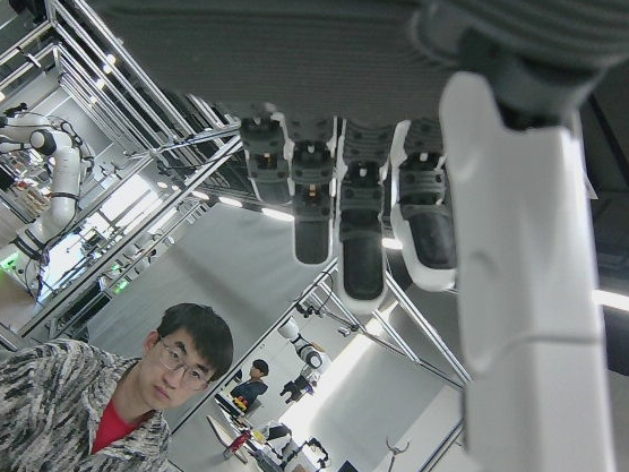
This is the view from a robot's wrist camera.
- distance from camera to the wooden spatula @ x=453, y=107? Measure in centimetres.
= no wooden spatula in this image
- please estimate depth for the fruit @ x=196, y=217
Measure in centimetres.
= not in the image
- Along the viewing direction, how far away is the person @ x=113, y=426? Measure in centimetres.
= 110.4
